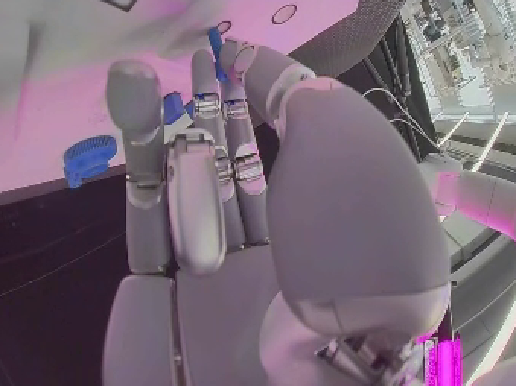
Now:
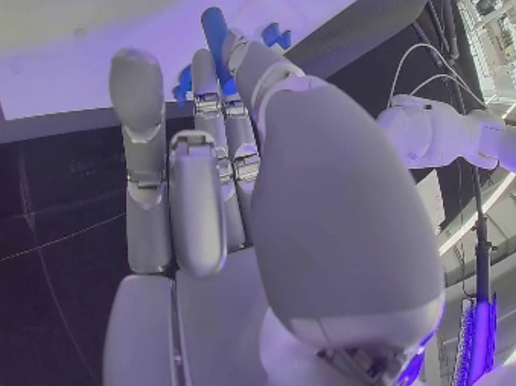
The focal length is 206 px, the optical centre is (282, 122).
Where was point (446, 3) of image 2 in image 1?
[400, 40]
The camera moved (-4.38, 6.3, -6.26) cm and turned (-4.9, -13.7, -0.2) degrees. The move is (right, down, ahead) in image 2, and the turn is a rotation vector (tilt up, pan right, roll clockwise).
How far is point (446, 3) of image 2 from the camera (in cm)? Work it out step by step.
In image 1: (400, 40)
Lens distortion: too large to triangulate
Depth by eye ≈ 52.3 cm
